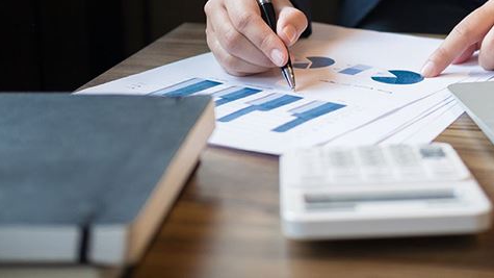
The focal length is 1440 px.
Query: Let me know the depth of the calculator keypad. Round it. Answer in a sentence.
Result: It's about 34 inches away.
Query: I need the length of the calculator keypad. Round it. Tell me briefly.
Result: 4 inches end to end.
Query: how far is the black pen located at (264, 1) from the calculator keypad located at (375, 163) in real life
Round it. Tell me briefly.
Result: Somewhere around 13 inches.
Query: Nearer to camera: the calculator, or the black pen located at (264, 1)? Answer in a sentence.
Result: The calculator is the nearer one.
